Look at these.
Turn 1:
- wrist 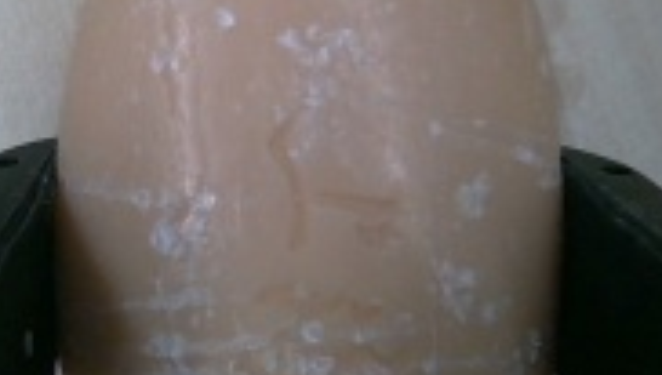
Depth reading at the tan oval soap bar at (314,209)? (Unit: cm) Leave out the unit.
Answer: 7.2
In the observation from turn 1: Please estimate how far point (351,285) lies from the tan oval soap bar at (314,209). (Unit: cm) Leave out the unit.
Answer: 0.8
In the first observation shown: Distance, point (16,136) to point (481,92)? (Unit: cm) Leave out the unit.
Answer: 6.7
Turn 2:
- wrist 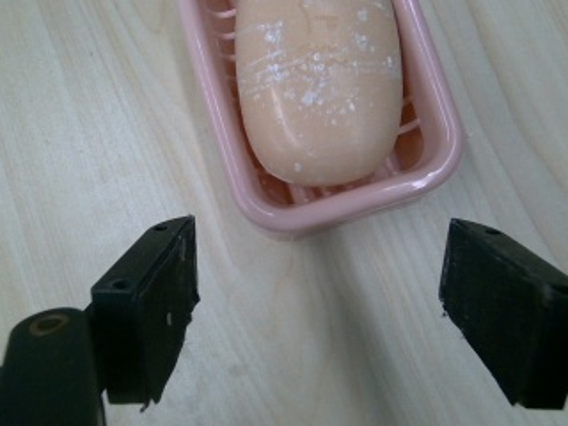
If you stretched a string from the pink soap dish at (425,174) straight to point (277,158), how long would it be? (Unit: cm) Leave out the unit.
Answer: 5.1
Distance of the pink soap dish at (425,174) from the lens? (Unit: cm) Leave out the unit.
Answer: 13.4
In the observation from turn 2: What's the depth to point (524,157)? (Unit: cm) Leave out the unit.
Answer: 16.5
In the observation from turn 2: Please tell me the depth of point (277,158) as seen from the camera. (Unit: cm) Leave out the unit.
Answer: 13.2
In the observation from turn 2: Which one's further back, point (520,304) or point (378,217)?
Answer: point (378,217)
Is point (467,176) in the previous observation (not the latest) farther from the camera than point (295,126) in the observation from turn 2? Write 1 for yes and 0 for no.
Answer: 0
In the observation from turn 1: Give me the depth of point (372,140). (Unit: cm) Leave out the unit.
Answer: 7.4
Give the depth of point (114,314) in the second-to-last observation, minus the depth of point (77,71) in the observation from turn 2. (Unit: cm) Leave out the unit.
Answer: -10.1
